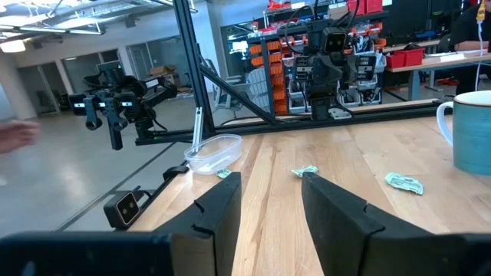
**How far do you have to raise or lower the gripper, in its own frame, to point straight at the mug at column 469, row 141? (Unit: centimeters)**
8.3 cm down

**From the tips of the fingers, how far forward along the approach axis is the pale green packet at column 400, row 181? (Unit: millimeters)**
approx. 259 mm

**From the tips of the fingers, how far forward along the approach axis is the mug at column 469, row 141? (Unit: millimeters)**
approx. 266 mm

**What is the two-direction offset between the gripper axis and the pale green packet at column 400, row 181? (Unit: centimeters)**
24.0 cm to the right, 15.1 cm down

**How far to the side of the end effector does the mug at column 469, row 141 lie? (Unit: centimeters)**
34.0 cm to the right

